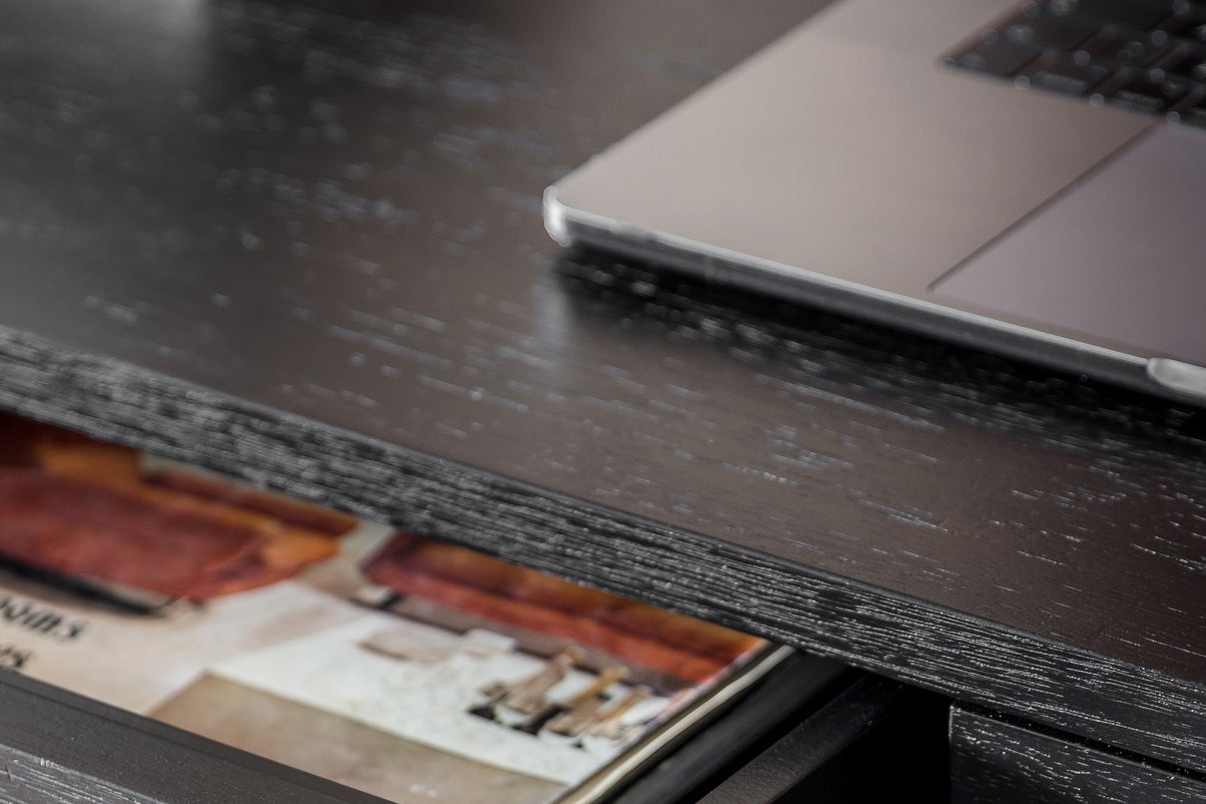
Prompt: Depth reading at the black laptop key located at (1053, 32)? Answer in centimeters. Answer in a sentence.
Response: I'd say 93.3 cm.

